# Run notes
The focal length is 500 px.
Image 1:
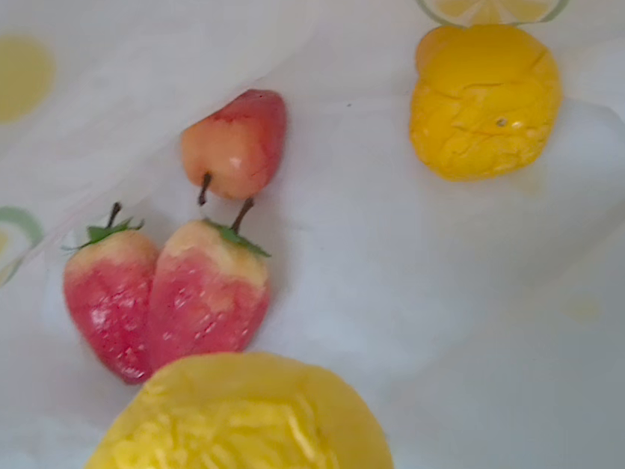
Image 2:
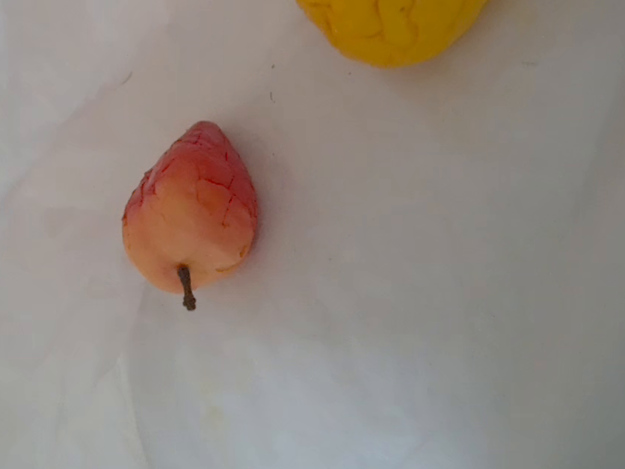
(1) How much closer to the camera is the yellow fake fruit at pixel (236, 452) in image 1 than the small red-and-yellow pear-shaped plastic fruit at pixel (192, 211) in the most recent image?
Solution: 0.113 m
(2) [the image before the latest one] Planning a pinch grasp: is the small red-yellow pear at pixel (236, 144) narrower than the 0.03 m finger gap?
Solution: No
